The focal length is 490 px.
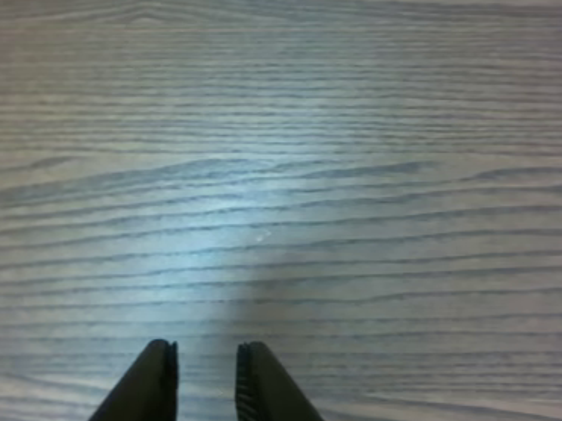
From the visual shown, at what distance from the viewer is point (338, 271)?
26.5 centimetres

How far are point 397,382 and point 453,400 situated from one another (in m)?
0.03

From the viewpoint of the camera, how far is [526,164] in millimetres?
276

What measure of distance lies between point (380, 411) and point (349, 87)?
16.9 centimetres

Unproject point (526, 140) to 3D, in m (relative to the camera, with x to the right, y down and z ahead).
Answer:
(0.126, -0.037, 0.277)

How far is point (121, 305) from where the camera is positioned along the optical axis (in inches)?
10.08

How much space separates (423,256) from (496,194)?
50 millimetres

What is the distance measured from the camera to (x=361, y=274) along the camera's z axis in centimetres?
26.6

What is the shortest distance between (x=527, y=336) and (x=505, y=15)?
6.66 inches

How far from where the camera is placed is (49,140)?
0.26 metres

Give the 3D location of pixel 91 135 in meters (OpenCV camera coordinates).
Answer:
(-0.106, -0.042, 0.261)

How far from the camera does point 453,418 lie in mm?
264

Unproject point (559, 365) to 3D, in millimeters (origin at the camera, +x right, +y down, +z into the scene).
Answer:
(136, 76, 270)

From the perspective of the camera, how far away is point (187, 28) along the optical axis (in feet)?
0.88

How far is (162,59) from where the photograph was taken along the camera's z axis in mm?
267

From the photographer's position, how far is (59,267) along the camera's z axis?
0.836 ft

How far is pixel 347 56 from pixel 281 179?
77 mm

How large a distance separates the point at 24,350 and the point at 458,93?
0.27m
